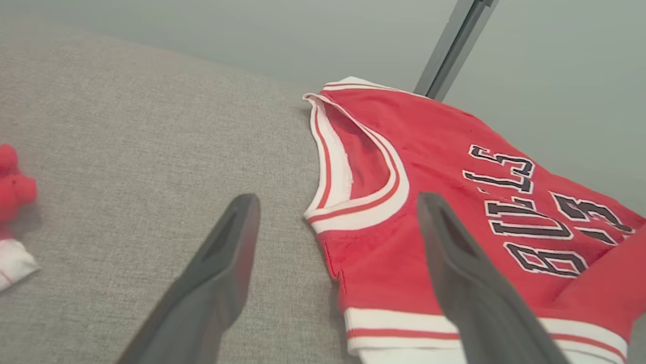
Q: Tell me how far into the scene pixel (x=19, y=245) sits, measured from the camera. (in millimeters) Roughly is fine. Digits only.
A: 166
Q: Tell me how far into the scene the jersey located at (x=474, y=207) sits, measured from the camera. (in millimeters) Roughly is fine. Digits only.
A: 279
Q: Tell me how far into the scene pixel (x=88, y=84) sits, measured from the camera. (in millimeters) Roughly is fine. Digits only.
A: 276
